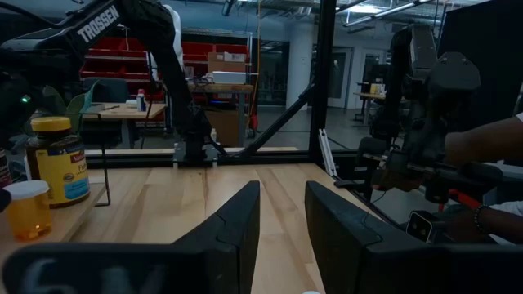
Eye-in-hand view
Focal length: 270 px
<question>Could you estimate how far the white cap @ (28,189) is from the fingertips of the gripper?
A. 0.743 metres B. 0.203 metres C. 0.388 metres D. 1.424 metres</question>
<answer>C</answer>
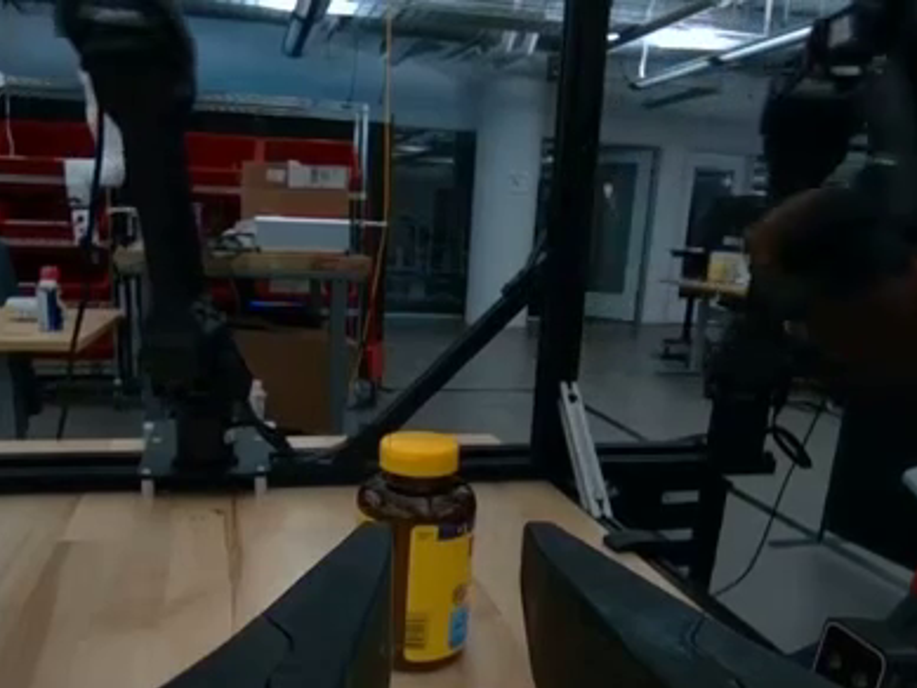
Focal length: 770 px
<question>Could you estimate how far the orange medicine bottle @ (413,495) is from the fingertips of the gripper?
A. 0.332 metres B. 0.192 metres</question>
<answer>A</answer>
